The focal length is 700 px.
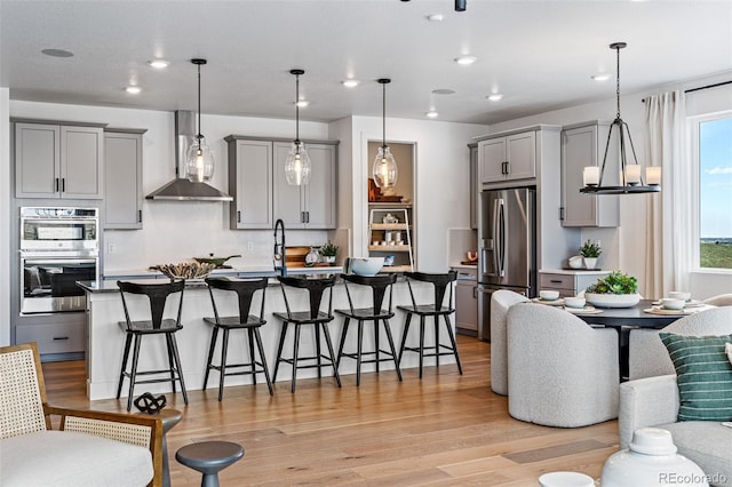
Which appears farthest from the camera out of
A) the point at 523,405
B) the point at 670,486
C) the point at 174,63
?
the point at 174,63

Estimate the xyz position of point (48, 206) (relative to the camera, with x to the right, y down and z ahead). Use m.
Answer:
(-3.17, -0.37, 7.02)

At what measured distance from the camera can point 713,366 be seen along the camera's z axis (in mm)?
3018

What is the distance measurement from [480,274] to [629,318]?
3874mm

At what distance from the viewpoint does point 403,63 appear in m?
5.85

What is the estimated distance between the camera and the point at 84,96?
713 cm

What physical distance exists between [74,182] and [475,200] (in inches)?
188

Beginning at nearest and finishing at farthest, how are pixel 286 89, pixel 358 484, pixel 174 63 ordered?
pixel 358 484 < pixel 174 63 < pixel 286 89

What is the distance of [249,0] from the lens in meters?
4.27

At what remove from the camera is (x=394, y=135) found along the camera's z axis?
8.59 meters

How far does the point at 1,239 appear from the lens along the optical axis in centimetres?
669

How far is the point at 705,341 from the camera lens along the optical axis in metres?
3.13

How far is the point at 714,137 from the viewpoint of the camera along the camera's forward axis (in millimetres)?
6434

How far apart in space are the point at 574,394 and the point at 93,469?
2.96 meters

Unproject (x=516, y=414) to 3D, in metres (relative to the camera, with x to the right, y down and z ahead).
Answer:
(0.98, 1.12, 4.59)

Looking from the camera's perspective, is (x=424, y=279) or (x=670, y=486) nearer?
(x=670, y=486)

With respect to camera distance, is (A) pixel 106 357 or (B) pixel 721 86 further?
(B) pixel 721 86

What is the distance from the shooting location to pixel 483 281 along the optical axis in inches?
320

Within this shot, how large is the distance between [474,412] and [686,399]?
6.44ft

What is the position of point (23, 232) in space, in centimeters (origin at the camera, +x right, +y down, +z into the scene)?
(-334, -11, 686)

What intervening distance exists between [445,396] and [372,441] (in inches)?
51.7

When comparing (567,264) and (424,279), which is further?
(567,264)

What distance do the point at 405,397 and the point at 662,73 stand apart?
3666 millimetres
